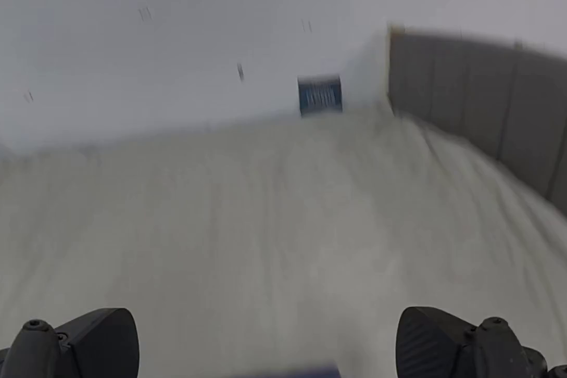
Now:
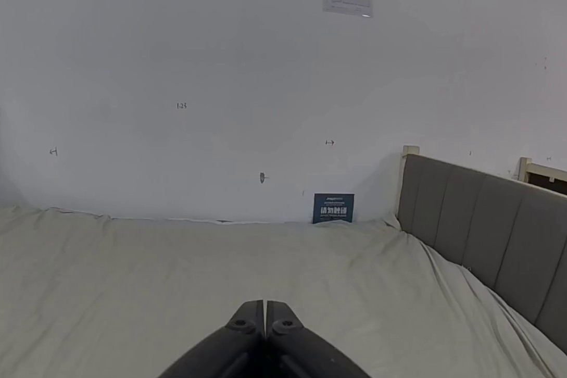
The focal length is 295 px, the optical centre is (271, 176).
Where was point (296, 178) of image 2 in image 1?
[276, 66]
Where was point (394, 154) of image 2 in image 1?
[378, 33]
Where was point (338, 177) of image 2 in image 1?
[320, 60]
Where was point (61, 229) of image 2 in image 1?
[45, 168]
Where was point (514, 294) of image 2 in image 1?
[520, 168]
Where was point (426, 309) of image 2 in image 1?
[424, 185]
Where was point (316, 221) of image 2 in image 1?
[304, 111]
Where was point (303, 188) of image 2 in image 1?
[285, 75]
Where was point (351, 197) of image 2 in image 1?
[337, 81]
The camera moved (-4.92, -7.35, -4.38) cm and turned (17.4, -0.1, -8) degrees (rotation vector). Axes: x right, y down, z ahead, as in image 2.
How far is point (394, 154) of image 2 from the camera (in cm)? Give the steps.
Same point in image 1: (378, 33)
Lens distortion: too large to triangulate
Estimated depth ~ 121.3 cm
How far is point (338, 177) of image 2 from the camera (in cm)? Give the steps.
Same point in image 1: (320, 60)
Lens distortion: too large to triangulate
Estimated depth ~ 121.8 cm
